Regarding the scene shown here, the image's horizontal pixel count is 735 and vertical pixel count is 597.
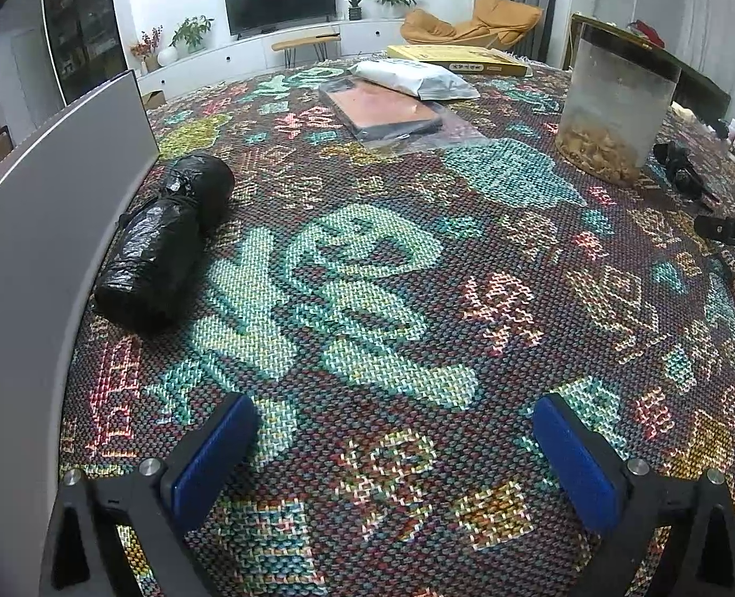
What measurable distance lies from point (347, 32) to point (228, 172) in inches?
105.55

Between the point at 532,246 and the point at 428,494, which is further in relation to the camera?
the point at 532,246

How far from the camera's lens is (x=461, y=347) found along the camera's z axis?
130mm

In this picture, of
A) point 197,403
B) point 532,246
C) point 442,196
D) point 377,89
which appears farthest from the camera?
point 377,89

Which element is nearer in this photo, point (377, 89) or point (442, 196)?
point (442, 196)

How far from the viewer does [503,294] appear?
144 mm

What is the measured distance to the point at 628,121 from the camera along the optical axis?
6.46 inches

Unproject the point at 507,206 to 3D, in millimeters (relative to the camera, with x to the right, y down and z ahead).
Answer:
(84, -56, 181)

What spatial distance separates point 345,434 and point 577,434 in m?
0.078

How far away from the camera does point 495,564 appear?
77 mm

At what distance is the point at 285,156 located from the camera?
232mm

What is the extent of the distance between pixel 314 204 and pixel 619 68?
0.241 meters

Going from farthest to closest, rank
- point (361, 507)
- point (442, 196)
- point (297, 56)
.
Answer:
point (297, 56) > point (442, 196) > point (361, 507)

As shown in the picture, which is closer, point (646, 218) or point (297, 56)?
point (646, 218)

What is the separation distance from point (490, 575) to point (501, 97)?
416 millimetres

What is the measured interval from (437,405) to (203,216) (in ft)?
0.500

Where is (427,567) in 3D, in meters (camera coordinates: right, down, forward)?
(0.018, 0.088, 0.080)

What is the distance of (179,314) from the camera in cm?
14.8

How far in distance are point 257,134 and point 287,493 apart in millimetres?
282

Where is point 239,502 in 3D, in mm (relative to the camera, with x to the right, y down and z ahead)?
(-48, 73, 96)

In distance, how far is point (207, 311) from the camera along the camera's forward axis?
0.148 meters

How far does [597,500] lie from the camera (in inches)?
2.22

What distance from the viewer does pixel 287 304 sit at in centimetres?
14.7
